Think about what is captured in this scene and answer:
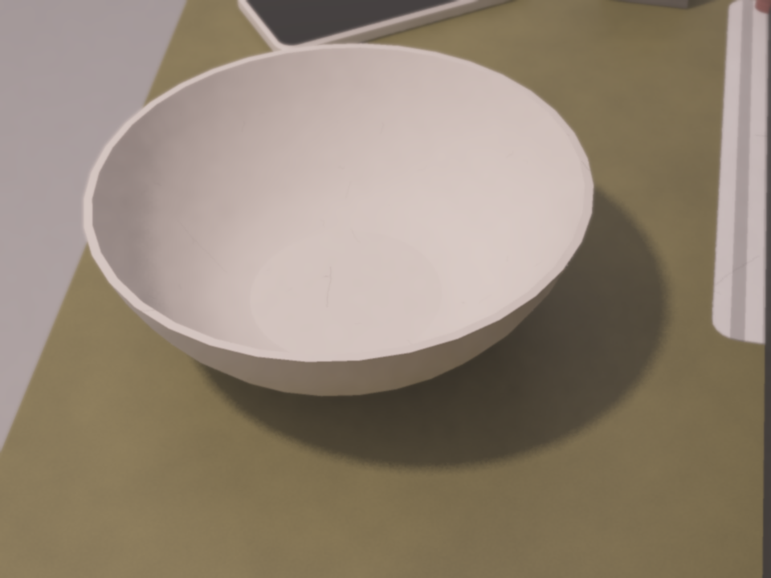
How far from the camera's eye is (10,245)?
1.70m

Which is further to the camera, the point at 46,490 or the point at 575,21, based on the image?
the point at 575,21

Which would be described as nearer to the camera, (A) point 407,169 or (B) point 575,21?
(A) point 407,169

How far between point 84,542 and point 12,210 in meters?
1.45

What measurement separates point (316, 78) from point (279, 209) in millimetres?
55

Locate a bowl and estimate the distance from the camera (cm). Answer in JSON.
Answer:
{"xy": [339, 214], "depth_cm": 49.3}

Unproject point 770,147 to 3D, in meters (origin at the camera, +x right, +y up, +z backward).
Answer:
(0.163, 0.060, -0.513)

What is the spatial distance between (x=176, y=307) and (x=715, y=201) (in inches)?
8.91

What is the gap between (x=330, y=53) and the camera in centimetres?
48.8

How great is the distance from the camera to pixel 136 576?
14.80 inches

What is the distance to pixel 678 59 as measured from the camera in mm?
581

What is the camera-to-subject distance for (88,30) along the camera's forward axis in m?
2.12

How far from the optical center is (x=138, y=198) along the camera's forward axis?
451 millimetres

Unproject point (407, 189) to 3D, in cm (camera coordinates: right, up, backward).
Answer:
(0.9, 4.1, -49.3)

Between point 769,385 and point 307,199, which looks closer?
point 769,385

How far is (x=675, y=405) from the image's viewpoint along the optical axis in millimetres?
422

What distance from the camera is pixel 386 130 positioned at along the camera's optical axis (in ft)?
1.62

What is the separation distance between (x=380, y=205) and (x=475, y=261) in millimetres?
52
